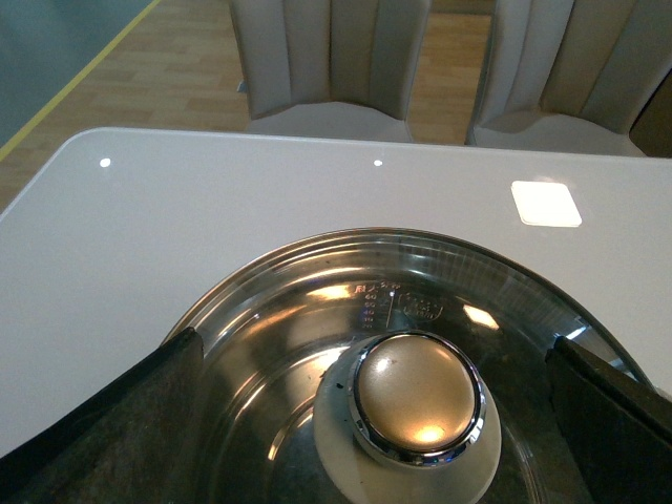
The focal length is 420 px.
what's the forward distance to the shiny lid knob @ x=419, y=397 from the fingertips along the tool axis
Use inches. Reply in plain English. In the gripper's forward direction, the gap from the tips to the shiny lid knob @ x=419, y=397 measures 0.5 in.
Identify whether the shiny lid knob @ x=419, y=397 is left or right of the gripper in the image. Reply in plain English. In this image, the shiny lid knob @ x=419, y=397 sits on the gripper's right.
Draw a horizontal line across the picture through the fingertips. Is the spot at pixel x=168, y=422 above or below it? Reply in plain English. The spot at pixel x=168, y=422 appears below the fingertips in the picture.
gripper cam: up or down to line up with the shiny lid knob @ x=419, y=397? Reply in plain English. Aiming the end effector at the shiny lid knob @ x=419, y=397 requires, in the camera image, a move down.
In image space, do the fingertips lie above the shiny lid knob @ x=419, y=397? Yes.
